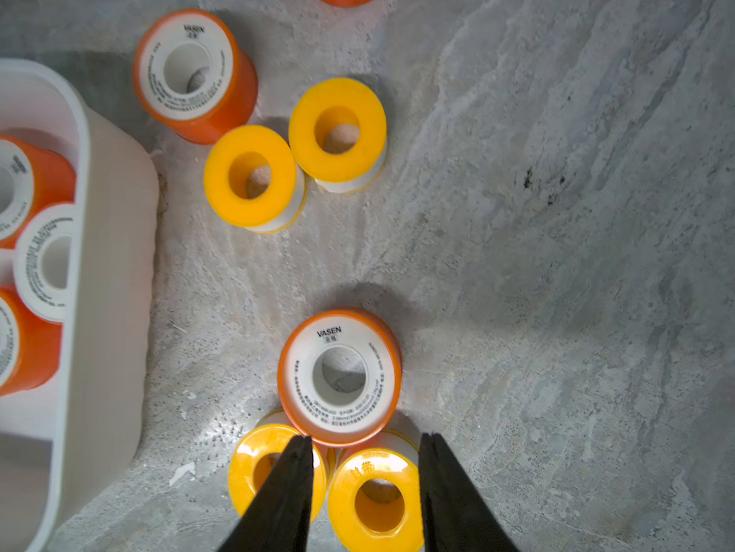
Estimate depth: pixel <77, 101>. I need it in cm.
Measured from the camera, pixel <77, 101> is 15.0 cm away.
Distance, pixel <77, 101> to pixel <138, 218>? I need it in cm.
Measured in 3D, the distance from pixel <77, 101> to pixel <138, 218> is 6.1 cm.
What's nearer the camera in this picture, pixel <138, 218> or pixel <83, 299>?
Of pixel <138, 218> and pixel <83, 299>, nearest the camera position is pixel <83, 299>.
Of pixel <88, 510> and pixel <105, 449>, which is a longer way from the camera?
Of pixel <88, 510> and pixel <105, 449>, the one farther from the camera is pixel <88, 510>.
